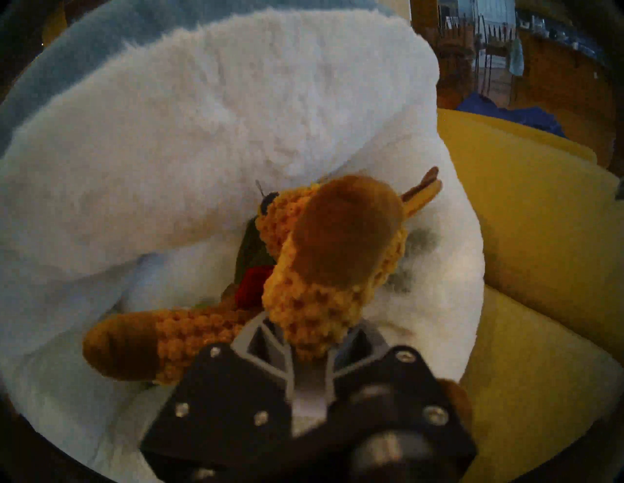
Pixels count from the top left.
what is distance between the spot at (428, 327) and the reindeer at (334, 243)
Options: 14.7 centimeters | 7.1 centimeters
14.7 centimeters
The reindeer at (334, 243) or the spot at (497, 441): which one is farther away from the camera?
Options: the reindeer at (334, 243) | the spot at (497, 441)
the spot at (497, 441)
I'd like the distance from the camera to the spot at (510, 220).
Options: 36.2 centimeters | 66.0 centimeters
36.2 centimeters
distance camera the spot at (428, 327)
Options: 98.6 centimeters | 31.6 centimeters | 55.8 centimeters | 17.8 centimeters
17.8 centimeters
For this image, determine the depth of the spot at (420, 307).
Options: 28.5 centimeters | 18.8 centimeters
18.8 centimeters
